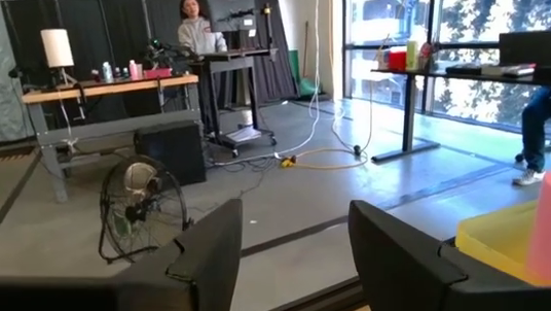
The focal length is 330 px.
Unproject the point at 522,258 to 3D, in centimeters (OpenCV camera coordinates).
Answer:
(26.4, 11.1, 36.2)

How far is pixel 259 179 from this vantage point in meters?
2.681

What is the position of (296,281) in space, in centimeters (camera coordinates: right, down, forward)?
(9.8, 59.2, 156.5)

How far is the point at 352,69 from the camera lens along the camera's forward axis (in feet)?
16.441

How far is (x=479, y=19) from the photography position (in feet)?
10.860

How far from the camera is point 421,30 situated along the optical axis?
387.1cm

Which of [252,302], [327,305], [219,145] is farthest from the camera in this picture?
[219,145]

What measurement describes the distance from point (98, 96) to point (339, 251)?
205.6 cm

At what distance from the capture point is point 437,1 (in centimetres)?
368.2

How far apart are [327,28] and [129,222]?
4307 millimetres

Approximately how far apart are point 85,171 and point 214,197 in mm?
1452

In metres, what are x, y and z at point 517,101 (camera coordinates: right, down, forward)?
(2.249, -0.503, 3.143)

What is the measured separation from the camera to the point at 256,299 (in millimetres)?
1469

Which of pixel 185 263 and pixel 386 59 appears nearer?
pixel 185 263

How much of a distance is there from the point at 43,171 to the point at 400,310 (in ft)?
12.340

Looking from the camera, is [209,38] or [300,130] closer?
[209,38]

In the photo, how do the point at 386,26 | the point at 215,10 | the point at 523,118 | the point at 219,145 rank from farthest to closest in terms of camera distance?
the point at 386,26
the point at 219,145
the point at 215,10
the point at 523,118

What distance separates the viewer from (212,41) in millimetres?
3051

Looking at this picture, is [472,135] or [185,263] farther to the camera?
[472,135]

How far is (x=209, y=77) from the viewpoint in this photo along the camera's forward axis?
309.6 cm

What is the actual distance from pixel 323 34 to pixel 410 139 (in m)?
2.658

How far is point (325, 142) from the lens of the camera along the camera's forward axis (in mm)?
3426

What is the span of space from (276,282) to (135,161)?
2.962 feet
